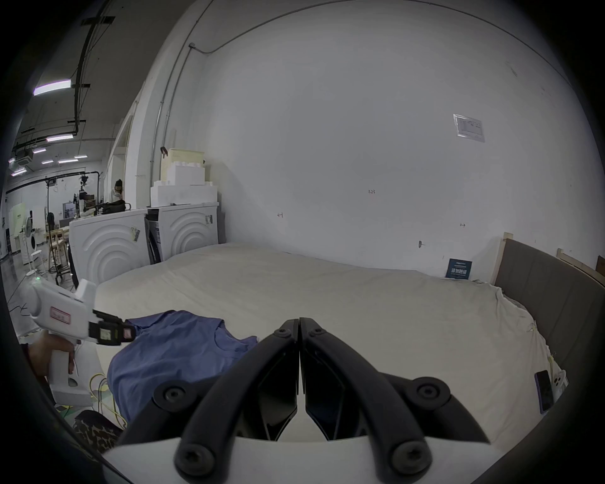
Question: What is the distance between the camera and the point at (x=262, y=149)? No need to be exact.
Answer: I'd estimate 51 in.

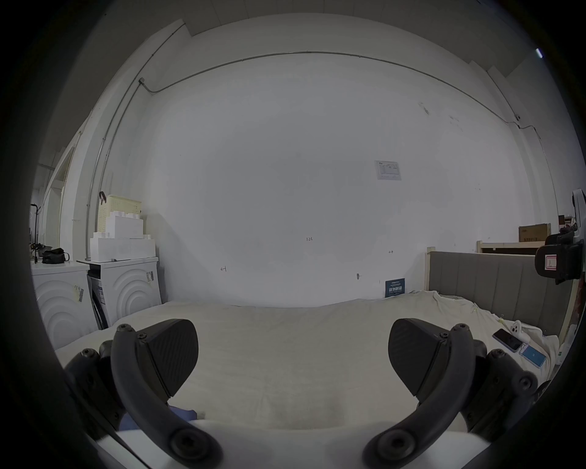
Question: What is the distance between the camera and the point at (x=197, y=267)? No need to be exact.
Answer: I'd estimate 48 in.

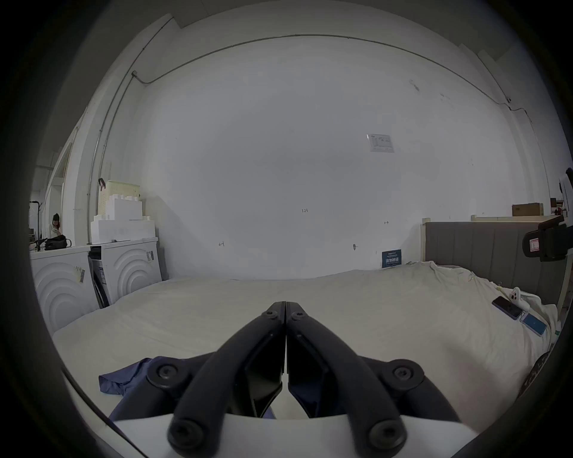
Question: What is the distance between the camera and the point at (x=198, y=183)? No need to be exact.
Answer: I'd estimate 49 in.

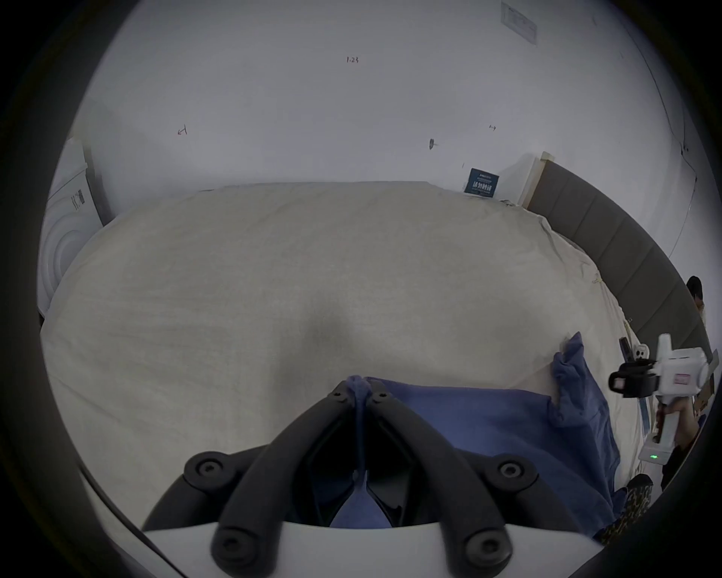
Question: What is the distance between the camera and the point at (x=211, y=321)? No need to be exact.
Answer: I'd estimate 10 in.

